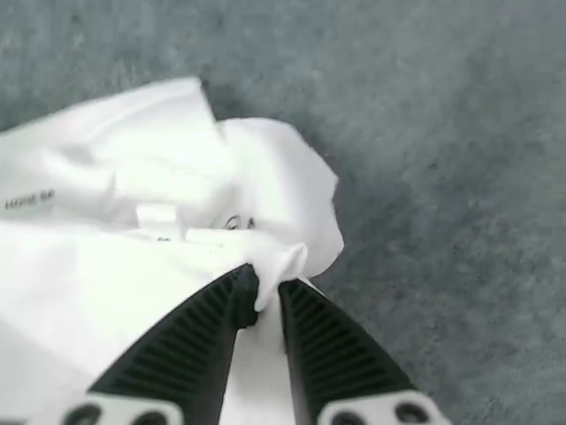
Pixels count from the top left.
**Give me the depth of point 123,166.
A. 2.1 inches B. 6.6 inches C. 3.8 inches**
B.

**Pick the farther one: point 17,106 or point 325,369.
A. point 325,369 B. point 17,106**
B.

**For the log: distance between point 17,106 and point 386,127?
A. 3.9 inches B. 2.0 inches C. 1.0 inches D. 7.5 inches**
D.

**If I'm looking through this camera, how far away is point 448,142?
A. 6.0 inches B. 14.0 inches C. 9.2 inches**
C.

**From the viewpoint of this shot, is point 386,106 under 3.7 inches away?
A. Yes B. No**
B.

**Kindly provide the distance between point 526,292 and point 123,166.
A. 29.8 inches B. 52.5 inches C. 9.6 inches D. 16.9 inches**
C.

